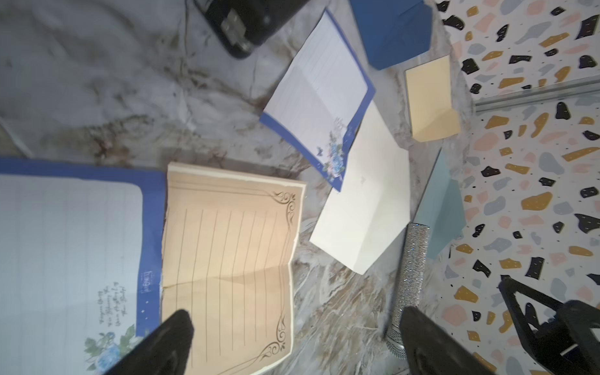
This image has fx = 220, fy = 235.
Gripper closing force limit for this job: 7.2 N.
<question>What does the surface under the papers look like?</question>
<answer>Grey and white marble-patterned surface.</answer>
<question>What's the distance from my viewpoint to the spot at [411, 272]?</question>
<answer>40.3 centimetres</answer>
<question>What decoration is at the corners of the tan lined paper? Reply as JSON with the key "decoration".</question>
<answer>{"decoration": "dark curling scrollwork"}</answer>
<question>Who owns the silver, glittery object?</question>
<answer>Can't tell from the photo.</answer>
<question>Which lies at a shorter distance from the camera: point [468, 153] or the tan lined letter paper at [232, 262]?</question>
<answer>the tan lined letter paper at [232, 262]</answer>
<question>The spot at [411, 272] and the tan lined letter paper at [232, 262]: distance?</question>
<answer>34.7 centimetres</answer>
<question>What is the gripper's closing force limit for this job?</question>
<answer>The gripper's closing force limit is 7.2 N.</answer>
